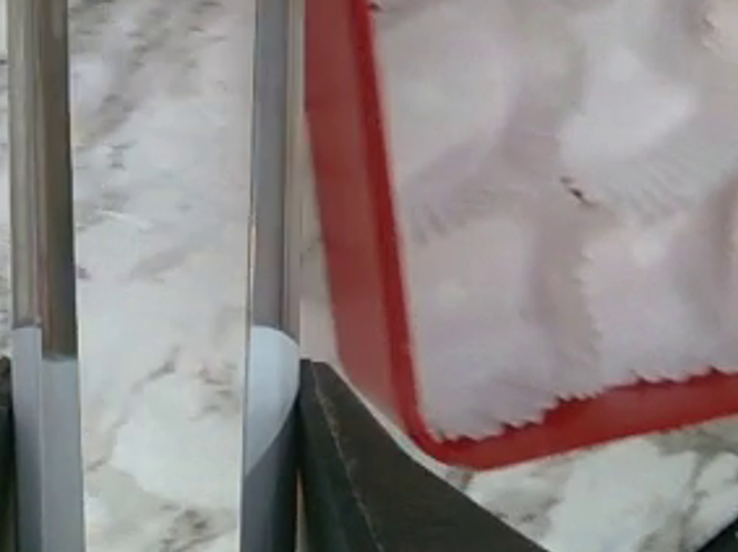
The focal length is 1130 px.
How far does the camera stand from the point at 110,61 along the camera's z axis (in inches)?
11.64

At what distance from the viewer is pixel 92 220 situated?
0.30m

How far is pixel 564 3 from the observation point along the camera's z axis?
1.034 ft

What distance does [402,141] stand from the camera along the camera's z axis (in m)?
0.31

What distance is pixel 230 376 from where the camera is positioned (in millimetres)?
323

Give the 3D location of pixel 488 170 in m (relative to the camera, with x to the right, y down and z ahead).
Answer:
(0.031, -0.029, 0.315)

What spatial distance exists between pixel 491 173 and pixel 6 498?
220mm

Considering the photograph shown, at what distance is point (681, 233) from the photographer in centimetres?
34.1

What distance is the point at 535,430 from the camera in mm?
309

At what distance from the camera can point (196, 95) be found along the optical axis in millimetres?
305

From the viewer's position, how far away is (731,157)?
329 mm

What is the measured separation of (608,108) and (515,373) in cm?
8.1

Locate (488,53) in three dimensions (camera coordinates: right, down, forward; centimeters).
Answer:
(3.1, -6.0, 31.0)

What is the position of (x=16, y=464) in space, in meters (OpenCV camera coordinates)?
(-0.039, 0.021, 0.120)
